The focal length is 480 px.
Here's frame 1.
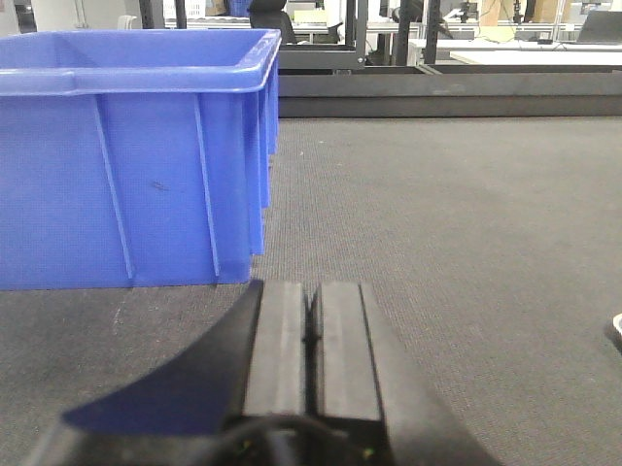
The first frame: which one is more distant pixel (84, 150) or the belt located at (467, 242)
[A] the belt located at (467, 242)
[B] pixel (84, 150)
A

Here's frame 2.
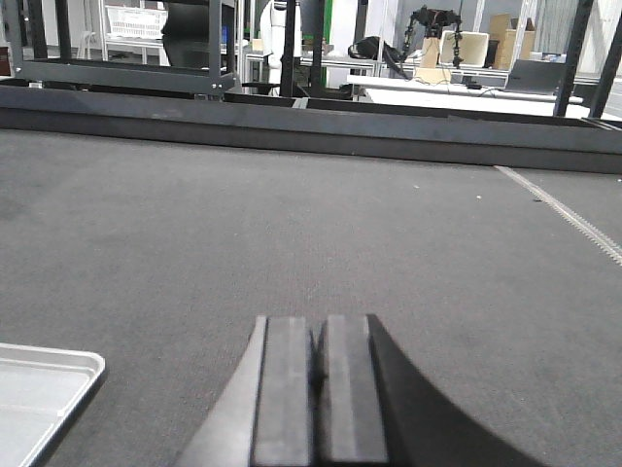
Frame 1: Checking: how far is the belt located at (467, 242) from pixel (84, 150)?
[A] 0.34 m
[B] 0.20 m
A

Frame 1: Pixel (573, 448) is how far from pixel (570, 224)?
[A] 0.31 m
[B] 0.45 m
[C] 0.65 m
A

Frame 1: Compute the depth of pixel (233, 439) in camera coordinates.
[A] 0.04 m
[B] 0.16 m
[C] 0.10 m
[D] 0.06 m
D

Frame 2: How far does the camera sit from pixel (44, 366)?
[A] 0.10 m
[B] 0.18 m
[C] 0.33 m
C

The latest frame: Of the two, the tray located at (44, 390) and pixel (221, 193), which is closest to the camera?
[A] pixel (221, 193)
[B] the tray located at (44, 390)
B

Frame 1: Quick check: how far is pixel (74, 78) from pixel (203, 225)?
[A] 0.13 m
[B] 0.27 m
A

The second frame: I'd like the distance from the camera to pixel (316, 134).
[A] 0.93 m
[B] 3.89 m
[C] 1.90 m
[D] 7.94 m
A

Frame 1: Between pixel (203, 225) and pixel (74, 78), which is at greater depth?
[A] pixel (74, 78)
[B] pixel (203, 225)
B

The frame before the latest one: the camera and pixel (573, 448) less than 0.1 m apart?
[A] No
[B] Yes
A

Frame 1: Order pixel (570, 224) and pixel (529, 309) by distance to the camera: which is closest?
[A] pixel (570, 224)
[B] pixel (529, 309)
B

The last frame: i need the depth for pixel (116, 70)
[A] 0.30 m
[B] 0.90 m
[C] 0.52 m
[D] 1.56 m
D

